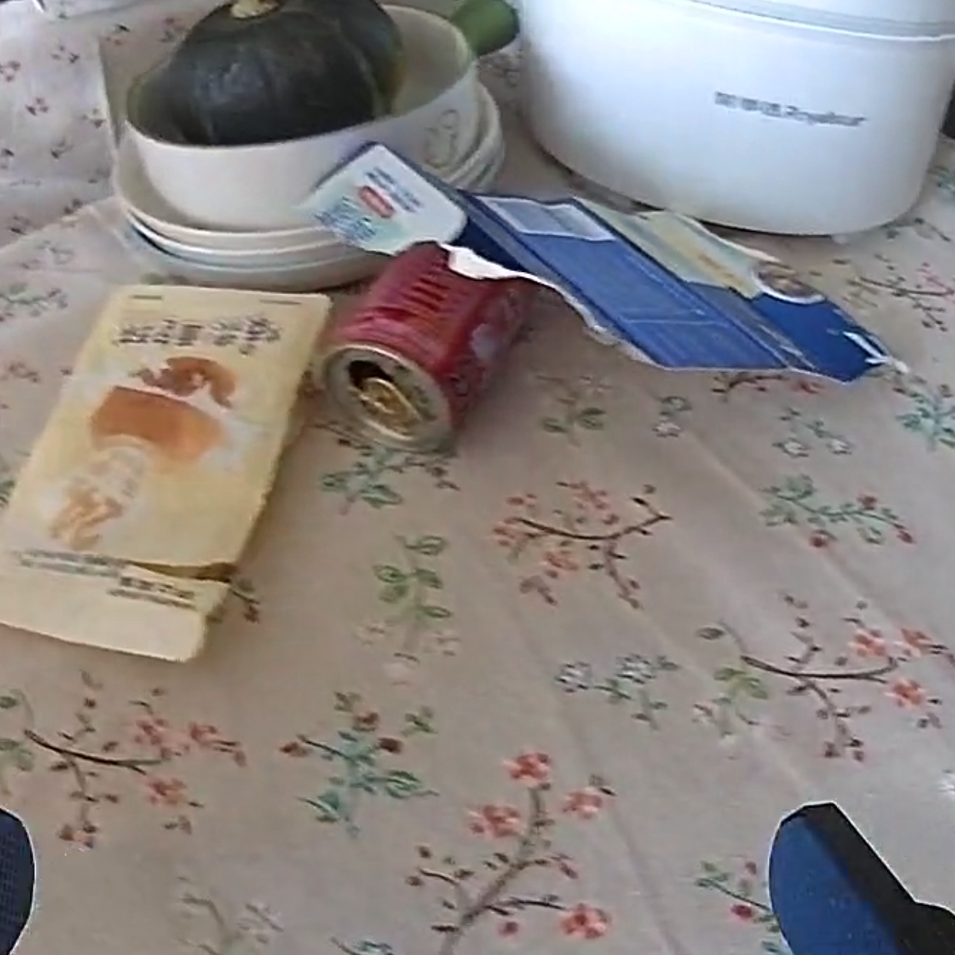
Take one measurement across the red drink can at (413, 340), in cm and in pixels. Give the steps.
Real size ~ 4.9 cm
Endpoints: (357, 305), (486, 385)
Size in pixels = sqrt((486 - 357)**2 + (385 - 305)**2) = 152 px
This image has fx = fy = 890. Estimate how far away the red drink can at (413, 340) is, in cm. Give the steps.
Depth = focal length * real size / size in pixels = 890 * 4.9 / 152 = 28.7 cm
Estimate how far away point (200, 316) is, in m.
0.317
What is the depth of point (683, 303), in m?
0.273
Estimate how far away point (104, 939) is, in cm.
20.6
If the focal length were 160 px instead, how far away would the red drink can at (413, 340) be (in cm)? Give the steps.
Depth = focal length * real size / size in pixels = 160 * 4.9 / 152 = 5.2 cm
